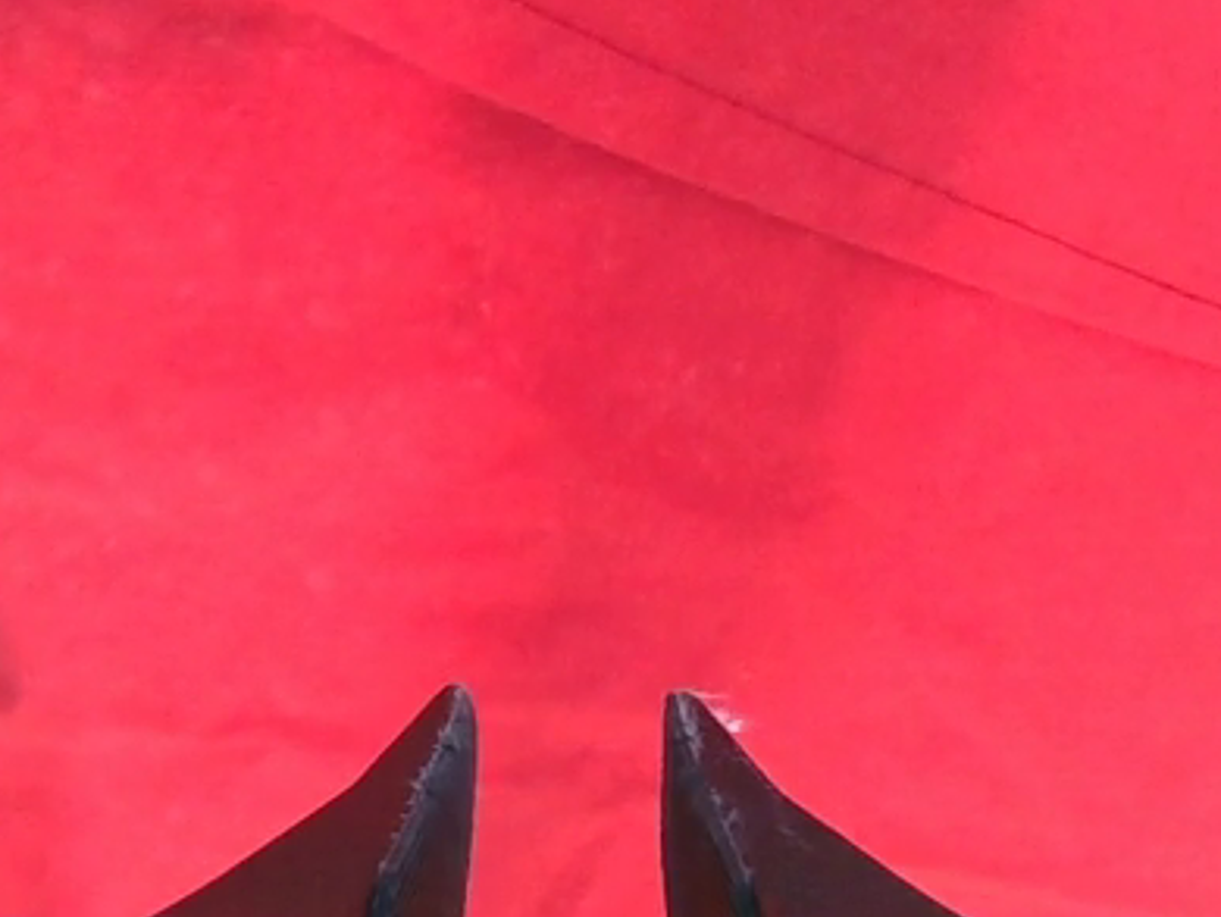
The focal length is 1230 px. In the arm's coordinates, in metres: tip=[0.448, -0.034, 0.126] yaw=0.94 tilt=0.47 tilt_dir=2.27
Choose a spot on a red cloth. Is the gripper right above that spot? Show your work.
Red cloth: pixel (912, 276)
Where the gripper would land: (504, 438)
Offset right in the image ≈ 0.082 m
Offset up in the image ≈ 0.032 m
Image right, in the arm's axes = (cos(yaw), sin(yaw)) = (cos(0.94), sin(0.94)) = (0.590, 0.808)
Image up, in the arm's axes = (-sin(yaw), cos(yaw)) = (-0.808, 0.590)
Move = offset right × image right + offset up × image up = 0.082 × (0.590, 0.808) + 0.032 × (-0.808, 0.590) = (0.023, 0.085) m
Goal = tip + move = (0.448, -0.034) + (0.023, 0.085) = (0.471, 0.051) m
Length of the move = √(0.023² + 0.085²) = 0.088 m
Lined up (within 0.02 m)? 0.088 ≥ 0.02, so no
